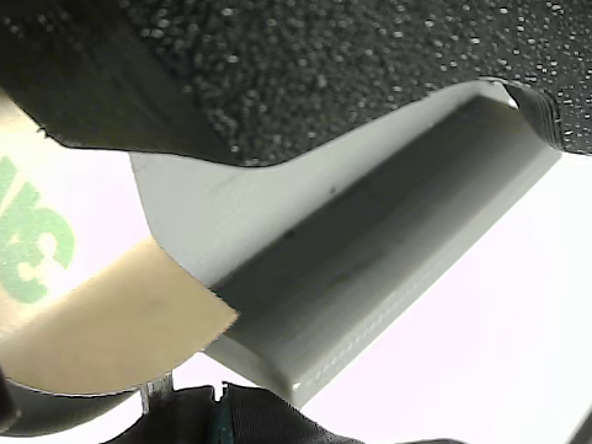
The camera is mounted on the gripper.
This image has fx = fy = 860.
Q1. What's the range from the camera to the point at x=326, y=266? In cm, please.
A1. roughly 13.3 cm

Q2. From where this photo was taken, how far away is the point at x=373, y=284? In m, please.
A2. roughly 0.131 m

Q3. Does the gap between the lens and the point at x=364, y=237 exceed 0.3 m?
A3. no

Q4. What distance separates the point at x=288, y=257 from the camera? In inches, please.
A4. roughly 5.3 in

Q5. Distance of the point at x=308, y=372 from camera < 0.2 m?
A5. yes

